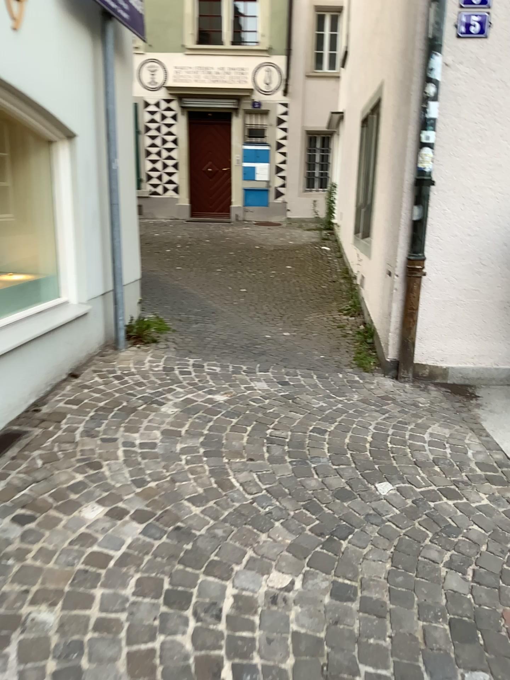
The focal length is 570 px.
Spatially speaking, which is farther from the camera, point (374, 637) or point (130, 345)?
point (130, 345)

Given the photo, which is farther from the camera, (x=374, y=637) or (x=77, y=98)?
(x=77, y=98)

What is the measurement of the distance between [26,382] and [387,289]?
2.75m

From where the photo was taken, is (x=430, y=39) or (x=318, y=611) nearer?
(x=318, y=611)

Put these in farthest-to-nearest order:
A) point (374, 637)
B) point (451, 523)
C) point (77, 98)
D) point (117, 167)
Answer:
point (117, 167) > point (77, 98) > point (451, 523) > point (374, 637)

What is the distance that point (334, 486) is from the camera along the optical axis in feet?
8.88

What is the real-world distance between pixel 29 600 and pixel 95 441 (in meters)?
1.09

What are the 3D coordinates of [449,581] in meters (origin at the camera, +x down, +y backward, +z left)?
(0.92, -2.14, -0.73)

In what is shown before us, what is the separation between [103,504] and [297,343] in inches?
111

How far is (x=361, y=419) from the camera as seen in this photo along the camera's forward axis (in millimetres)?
3477

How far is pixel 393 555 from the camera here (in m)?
2.27

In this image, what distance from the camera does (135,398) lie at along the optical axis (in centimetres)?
349

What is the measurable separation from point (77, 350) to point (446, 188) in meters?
2.83

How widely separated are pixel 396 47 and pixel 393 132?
2.12ft

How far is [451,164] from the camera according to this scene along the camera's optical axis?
398 cm

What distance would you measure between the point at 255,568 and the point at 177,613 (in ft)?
1.18

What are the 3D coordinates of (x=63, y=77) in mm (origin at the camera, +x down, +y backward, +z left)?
(-1624, -3520, 1197)

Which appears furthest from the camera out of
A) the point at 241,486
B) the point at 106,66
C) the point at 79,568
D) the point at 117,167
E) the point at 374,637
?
the point at 117,167

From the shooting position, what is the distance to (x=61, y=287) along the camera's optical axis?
12.8 feet

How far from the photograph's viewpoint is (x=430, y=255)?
13.6 ft

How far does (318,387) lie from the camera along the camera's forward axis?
3.96 metres

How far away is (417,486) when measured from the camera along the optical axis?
2738 millimetres

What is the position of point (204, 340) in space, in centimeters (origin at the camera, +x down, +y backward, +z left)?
(2, -474, 43)
